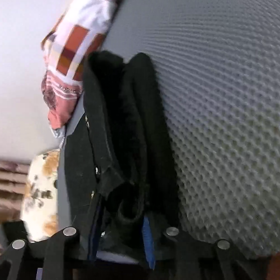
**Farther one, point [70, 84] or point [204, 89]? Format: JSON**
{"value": "point [70, 84]"}

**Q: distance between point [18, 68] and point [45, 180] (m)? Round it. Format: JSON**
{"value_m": 0.66}

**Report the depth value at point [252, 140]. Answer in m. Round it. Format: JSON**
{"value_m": 0.08}

